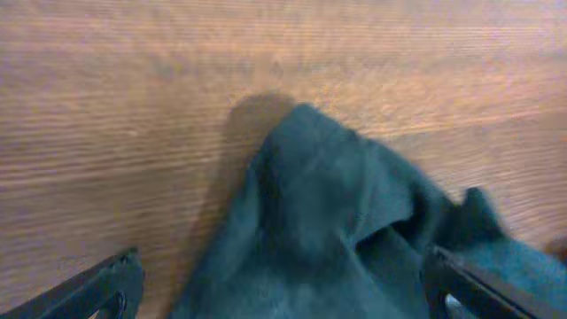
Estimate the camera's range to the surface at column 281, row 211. 13.3 centimeters
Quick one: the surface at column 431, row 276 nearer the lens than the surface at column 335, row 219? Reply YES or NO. YES
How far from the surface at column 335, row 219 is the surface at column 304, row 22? 10.4 centimeters
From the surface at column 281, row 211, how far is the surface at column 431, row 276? 6.6 centimeters
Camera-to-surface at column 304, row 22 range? 15.4 centimeters
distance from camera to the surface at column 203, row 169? 12.8 centimeters
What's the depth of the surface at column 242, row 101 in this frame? 13.8 centimeters
